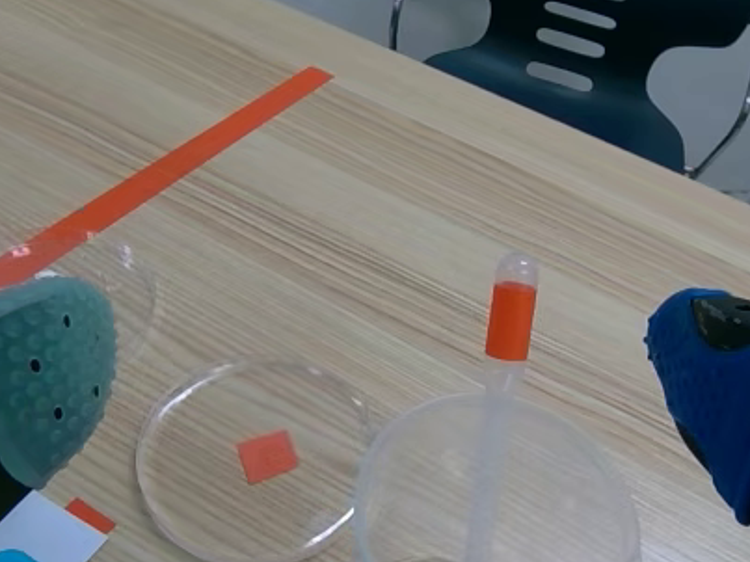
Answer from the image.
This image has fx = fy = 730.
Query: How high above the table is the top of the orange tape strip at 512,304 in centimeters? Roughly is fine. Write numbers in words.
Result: Thirteen centimetres.
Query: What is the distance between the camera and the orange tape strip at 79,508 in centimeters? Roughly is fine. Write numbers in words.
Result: Twenty-six centimetres.
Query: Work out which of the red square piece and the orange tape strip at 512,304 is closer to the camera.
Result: The orange tape strip.
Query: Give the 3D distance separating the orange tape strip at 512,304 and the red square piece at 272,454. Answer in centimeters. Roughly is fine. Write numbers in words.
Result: Fourteen centimetres.
